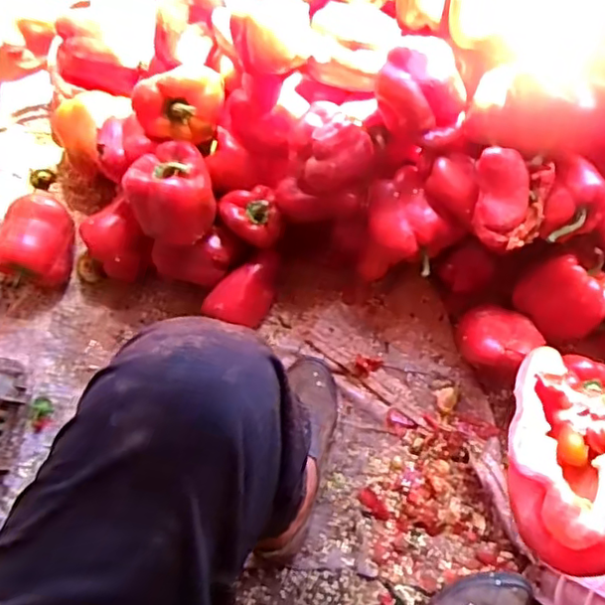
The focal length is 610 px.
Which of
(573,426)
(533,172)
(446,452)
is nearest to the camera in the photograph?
(573,426)

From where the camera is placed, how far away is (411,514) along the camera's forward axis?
2.476ft

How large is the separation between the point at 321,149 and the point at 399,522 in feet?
1.518

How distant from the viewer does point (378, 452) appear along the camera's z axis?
78.7 centimetres

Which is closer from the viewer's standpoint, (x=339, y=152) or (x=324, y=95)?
(x=339, y=152)

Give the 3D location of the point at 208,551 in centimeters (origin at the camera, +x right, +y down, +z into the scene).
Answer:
(-5.2, 14.5, 37.2)

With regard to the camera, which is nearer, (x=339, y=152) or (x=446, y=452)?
(x=339, y=152)

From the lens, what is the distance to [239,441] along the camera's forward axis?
0.367 m

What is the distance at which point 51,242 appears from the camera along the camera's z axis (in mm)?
836

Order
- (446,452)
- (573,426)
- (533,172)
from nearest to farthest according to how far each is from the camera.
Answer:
(573,426) → (533,172) → (446,452)

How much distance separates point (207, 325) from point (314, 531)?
466 mm

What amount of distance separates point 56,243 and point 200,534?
1.910 ft

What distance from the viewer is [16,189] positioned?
940 mm

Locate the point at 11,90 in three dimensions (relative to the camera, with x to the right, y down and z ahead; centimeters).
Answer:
(-41.6, -31.2, 95.1)

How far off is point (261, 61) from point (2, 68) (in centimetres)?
46.7

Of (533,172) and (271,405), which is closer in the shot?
(271,405)

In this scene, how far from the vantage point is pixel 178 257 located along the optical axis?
30.98 inches

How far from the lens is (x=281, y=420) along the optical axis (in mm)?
409

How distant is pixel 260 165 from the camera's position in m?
0.779

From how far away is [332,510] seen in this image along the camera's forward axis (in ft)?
2.533

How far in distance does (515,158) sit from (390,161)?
15.7cm

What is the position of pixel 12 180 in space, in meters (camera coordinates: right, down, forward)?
(-0.408, -0.178, 0.940)

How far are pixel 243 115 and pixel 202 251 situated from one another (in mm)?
174
